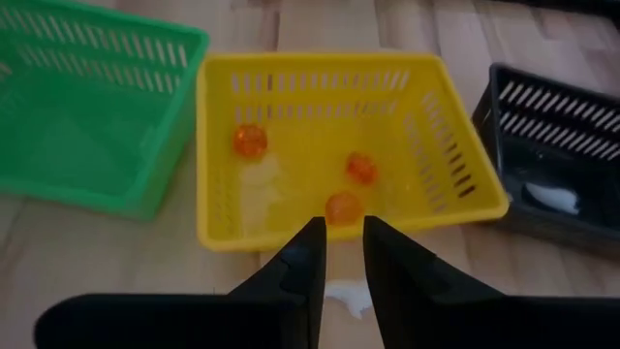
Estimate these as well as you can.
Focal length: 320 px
### With the photo rotated by two full turns, is the white trinket @ 552,197 to the left or right of the small round orange trinket @ 341,215?
Right

### Pulling a string tight with the white trinket @ 552,197 as the anchor and the small round orange trinket @ 341,215 as the far end, which way does it stretch in the image, left or right?
Left

